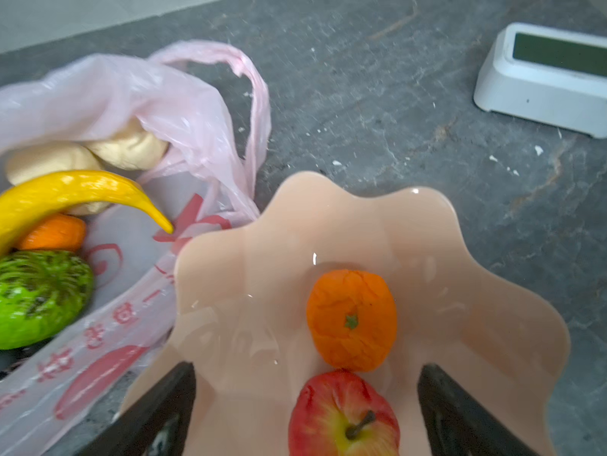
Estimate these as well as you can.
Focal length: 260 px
Checking: how far is the spot at pixel (218, 372) from my camera right now in centimetres? Answer: about 18.9 cm
How far from the camera would you say the peach dish at (491, 315) is in centimetres? Answer: about 16.4 cm
I'm trying to figure out how much farther back the tangerine at (53, 233) is than the red apple at (343, 414). Any idea in centimetres? Answer: about 10.0 cm
